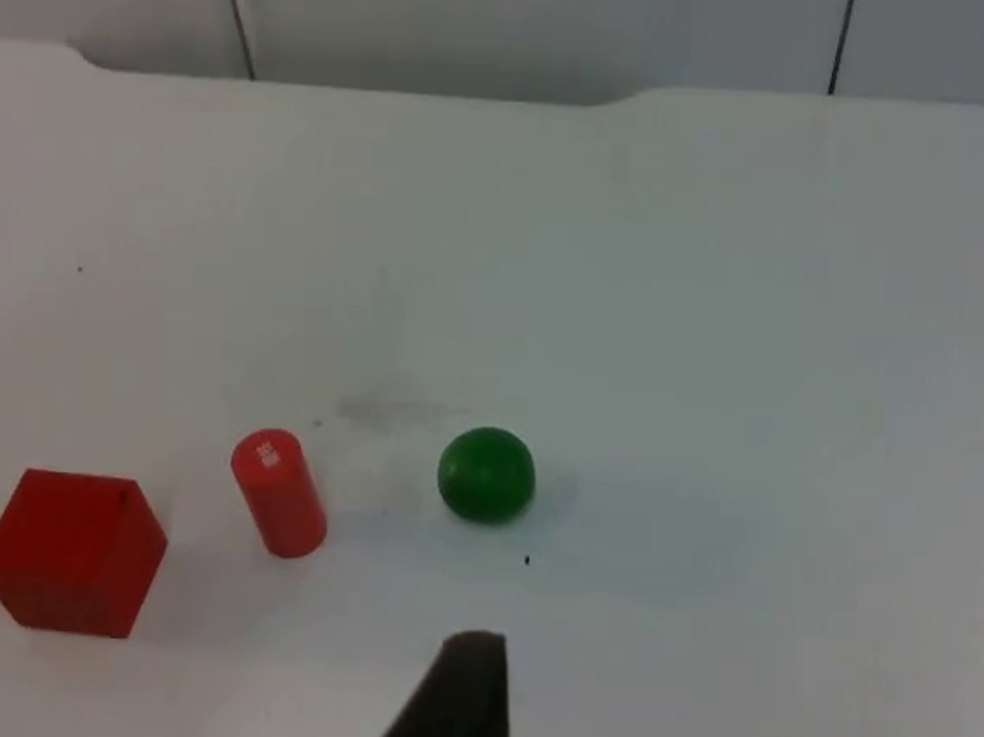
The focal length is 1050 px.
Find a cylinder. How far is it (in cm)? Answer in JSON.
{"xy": [279, 492], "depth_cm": 44.1}
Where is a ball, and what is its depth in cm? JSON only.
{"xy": [486, 474], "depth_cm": 46.6}
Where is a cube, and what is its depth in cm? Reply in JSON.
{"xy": [73, 551], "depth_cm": 42.6}
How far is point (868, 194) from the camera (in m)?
0.64
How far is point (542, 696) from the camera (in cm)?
43.4
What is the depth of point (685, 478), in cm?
50.4
